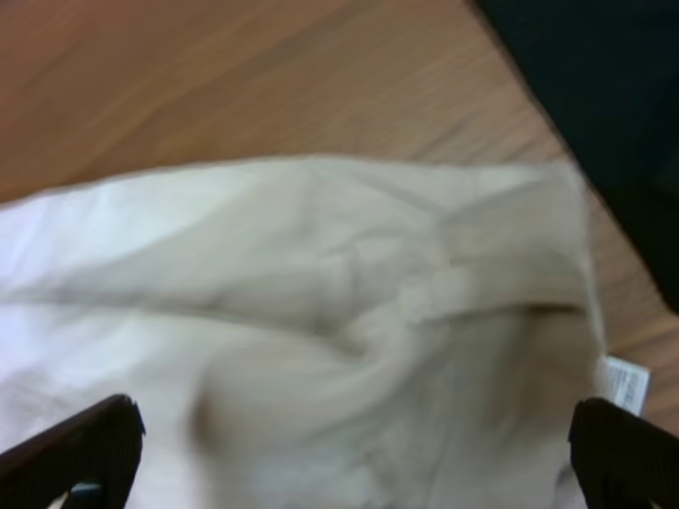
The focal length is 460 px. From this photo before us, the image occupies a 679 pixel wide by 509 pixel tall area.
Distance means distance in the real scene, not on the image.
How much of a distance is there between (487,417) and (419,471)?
39mm

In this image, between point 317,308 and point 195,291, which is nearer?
point 317,308

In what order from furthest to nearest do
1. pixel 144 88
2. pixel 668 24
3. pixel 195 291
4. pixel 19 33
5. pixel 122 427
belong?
pixel 19 33
pixel 144 88
pixel 195 291
pixel 668 24
pixel 122 427

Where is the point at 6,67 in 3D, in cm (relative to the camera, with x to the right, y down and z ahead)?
(-23.2, -13.1, 32.5)

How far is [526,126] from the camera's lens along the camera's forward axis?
208 mm

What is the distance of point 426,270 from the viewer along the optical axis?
0.708 ft

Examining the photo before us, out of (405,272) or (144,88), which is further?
(144,88)

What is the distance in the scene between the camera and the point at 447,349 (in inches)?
8.01

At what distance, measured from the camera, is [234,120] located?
0.260m

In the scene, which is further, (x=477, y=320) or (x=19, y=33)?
(x=19, y=33)

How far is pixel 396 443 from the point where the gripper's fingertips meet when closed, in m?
0.123

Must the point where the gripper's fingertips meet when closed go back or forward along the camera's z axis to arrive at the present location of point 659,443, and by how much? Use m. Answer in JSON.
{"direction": "back", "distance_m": 0.027}

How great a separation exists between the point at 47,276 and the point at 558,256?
11.19 inches

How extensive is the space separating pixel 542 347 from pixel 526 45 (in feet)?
0.447

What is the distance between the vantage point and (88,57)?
0.986 feet

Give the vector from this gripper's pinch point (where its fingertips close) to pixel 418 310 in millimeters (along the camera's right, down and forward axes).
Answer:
(33, -9, 115)

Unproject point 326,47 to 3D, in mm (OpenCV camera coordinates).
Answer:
(-7, -111, 245)

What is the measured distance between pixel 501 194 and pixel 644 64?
0.077 meters

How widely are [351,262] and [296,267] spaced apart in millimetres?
30

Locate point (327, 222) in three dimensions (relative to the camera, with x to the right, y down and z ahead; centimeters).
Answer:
(-0.6, -1.6, 23.5)

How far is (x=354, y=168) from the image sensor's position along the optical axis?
23.3 cm

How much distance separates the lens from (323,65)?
245 mm

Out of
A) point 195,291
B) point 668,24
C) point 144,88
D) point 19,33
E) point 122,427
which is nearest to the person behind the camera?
point 122,427

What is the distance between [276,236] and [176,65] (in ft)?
0.416

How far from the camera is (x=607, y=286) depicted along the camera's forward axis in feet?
0.625

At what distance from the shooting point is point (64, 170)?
0.977 ft

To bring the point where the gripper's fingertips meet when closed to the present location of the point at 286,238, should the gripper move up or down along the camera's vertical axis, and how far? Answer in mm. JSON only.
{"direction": "up", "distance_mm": 43}
